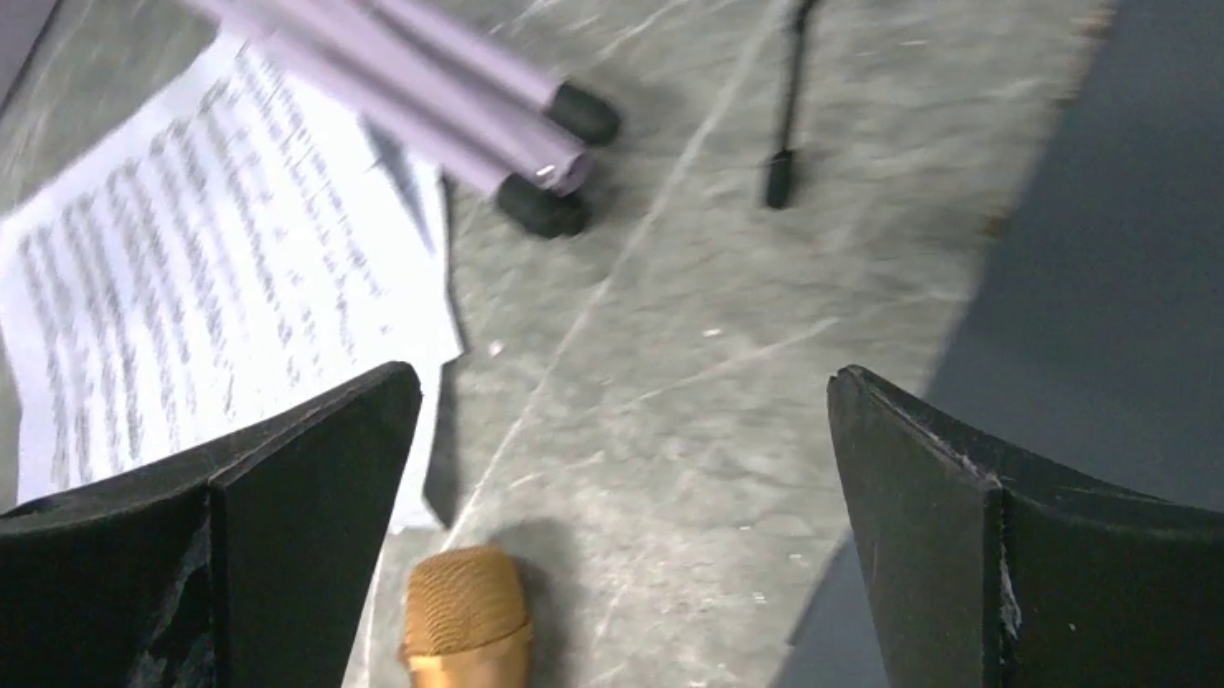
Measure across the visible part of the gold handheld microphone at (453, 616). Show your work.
Real size: about 4.6 cm
Endpoints: (404, 616), (530, 616)
Size in pixels = 530 - 404 = 126 px
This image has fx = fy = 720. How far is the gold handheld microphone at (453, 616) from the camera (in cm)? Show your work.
Depth = focal length * real size / size in pixels = 720 * 4.6 / 126 = 26.3 cm
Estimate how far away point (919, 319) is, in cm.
24.8
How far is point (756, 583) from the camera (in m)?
0.260
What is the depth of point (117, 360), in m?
0.402
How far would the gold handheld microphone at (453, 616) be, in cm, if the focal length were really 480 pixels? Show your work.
Depth = focal length * real size / size in pixels = 480 * 4.6 / 126 = 17.5 cm
